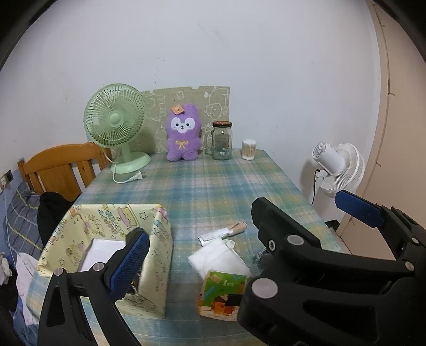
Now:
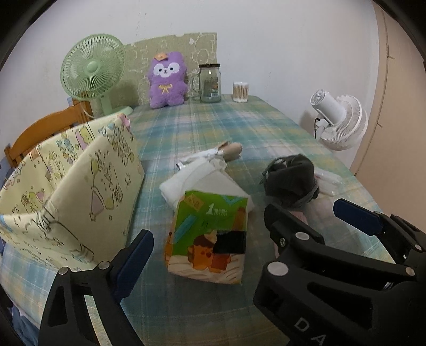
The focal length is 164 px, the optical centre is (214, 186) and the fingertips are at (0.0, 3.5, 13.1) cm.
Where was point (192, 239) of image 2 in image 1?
[213, 298]
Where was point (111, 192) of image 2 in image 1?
[161, 269]
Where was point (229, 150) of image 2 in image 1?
[237, 230]
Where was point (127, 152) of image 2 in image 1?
[166, 235]
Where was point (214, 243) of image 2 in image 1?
[226, 300]
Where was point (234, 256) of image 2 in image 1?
[236, 307]
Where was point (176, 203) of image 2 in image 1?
[201, 273]
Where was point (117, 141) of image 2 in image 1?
[161, 233]
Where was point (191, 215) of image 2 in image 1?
[213, 286]
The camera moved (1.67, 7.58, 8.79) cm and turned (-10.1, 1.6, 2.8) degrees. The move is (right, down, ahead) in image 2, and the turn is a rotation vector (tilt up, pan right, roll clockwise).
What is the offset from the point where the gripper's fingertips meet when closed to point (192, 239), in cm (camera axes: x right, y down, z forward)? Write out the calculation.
In image 1: (213, 298)
Lens distortion: too large to triangulate
Depth by eye ≈ 11.7 cm
Right of the camera ≈ -1.7 cm
Down from the camera ≈ 4.0 cm
From the fingertips = (right, down, depth) − fingertips = (-1.7, 4.0, 11.7) − (0.0, 3.5, 13.1) = (-1.7, 0.5, -1.4) cm
Would closing now pinch that exact spot? yes
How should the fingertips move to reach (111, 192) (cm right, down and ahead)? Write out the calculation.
In image 1: (161, 269)
Lens distortion: too large to triangulate
Depth by eye ≈ 12.3 cm
Right of the camera ≈ -9.0 cm
Down from the camera ≈ 0.5 cm
From the fingertips = (right, down, depth) − fingertips = (-9.0, 0.5, 12.3) − (0.0, 3.5, 13.1) = (-9.0, -3.0, -0.8) cm
Would closing now pinch that exact spot? no
